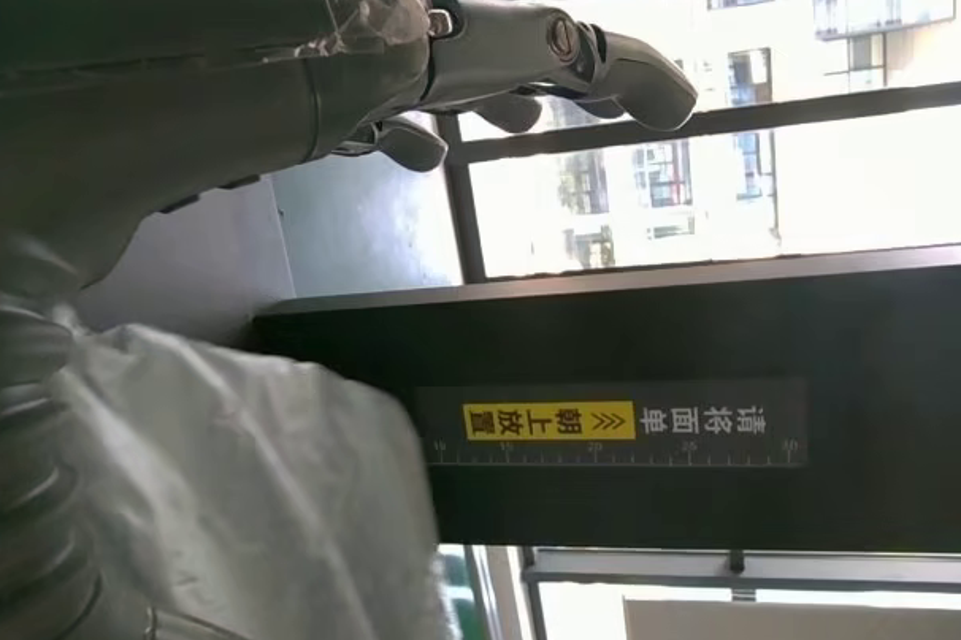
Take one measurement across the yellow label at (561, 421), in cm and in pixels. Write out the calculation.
Physical size ≈ 9.3 cm
Edge pixels: (465, 423), (635, 420)
Size in pixels = √((635 - 465)² + (423 - 420)²) = 170 px
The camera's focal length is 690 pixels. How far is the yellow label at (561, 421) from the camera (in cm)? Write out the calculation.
Distance = focal length · physical size / size in pixels = 690 · 9.3 / 170 = 37.7 cm
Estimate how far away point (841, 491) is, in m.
0.341
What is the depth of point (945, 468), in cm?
32.7
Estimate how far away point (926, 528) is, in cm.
33.6
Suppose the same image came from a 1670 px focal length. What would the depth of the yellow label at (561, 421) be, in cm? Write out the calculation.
Distance = focal length · physical size / size in pixels = 1670 · 9.3 / 170 = 91.4 cm
